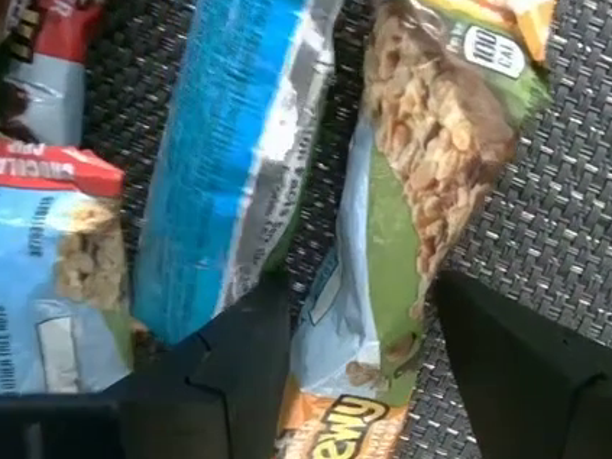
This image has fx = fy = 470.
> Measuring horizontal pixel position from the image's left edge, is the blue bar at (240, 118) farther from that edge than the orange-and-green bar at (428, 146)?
no
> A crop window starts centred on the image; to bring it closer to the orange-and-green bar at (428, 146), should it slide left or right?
right
